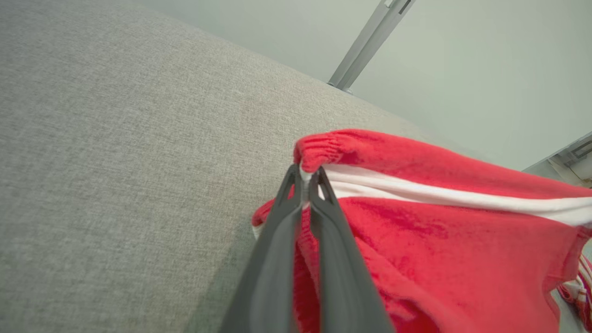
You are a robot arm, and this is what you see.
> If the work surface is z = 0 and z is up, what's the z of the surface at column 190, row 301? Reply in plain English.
It's 0.0cm up.
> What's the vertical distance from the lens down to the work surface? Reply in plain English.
It's 13.4cm up.
